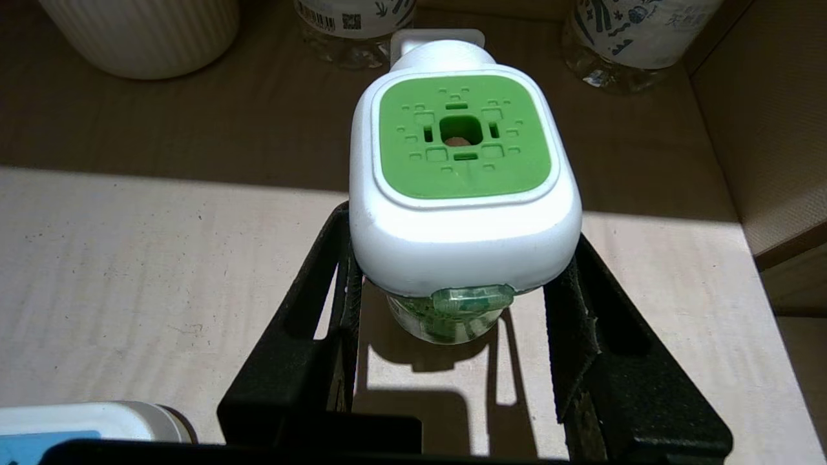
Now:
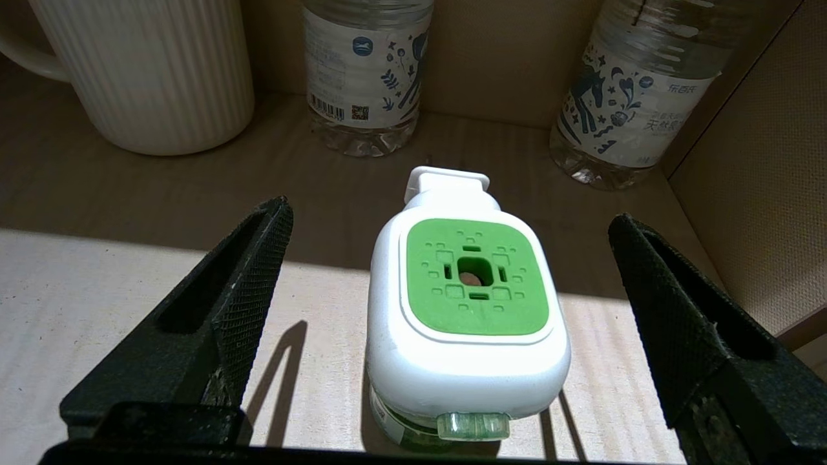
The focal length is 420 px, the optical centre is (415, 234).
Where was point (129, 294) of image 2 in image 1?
[144, 227]
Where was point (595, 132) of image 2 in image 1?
[610, 31]
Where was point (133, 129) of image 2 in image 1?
[116, 53]
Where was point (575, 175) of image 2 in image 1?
[586, 79]
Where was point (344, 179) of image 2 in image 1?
[341, 95]
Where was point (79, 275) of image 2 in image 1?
[95, 211]
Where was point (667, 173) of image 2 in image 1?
[690, 70]
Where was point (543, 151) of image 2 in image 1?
[554, 50]
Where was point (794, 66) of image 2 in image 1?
out of view
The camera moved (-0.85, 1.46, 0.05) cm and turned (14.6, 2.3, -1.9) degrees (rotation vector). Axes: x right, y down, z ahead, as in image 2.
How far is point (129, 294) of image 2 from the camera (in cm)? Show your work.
In image 1: (144, 227)
Lens distortion: small
With the camera's turn undone = (144, 227) rotated by (-14.6, -2.3, 1.9) degrees = (110, 327)
Shift in y = 327 − 294 = 33 px
Pixels from centre = 327 − 234 = 93 px
Depth = (focal length × move down − pixels from centre × move ahead) / shift = (420 × 1.46 − 93 × 0.05) / 33 = (613.2 − 4.65) / 33 = 608.55 / 33 = 18.4 cm
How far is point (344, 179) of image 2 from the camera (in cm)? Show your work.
In image 1: (341, 95)
Lens distortion: small
With the camera's turn undone = (341, 95) rotated by (-14.6, -2.3, 1.9) degrees = (330, 204)
Shift in y = 204 − 179 = 25 px
Pixels from centre = 204 − 234 = -30 px
Depth = (focal length × move down − pixels from centre × move ahead) / shift = (420 × 1.46 − (-30) × 0.05) / 25 = (613.2 − (-1.5)) / 25 = 614.7 / 25 = 24.6 cm
